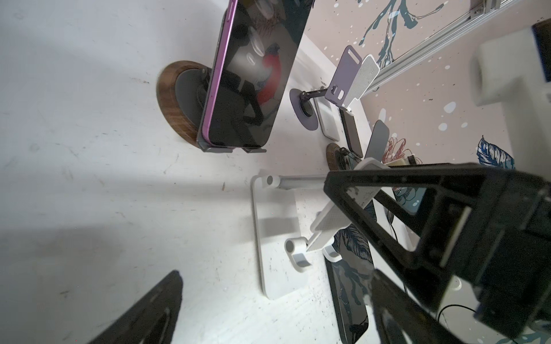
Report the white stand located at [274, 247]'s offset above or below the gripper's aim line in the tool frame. down: 7.2 cm
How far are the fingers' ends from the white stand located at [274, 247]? 10.9 cm
